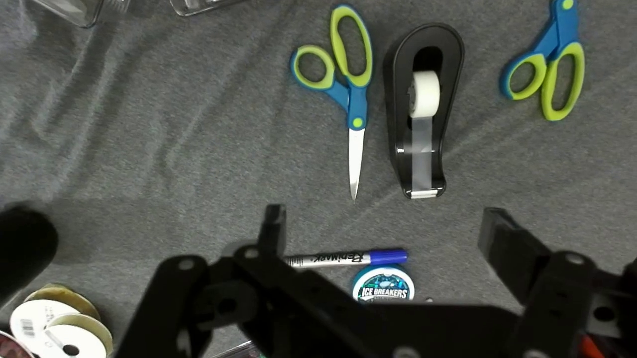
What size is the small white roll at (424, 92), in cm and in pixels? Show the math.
Actual size ≈ 4.1 cm
Edges: (424, 71), (424, 117)
Size in pixels = 117 - 71 = 46 px
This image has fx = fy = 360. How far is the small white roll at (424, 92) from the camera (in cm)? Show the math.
Distance from the camera = focal length × actual size / size in pixels = 360 × 4.1 / 46 = 32.1 cm
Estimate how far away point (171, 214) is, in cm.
43.4
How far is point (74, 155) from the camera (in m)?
0.40
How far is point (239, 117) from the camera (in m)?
0.40
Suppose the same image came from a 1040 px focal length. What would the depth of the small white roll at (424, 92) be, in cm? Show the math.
Distance from the camera = focal length × actual size / size in pixels = 1040 × 4.1 / 46 = 92.7 cm
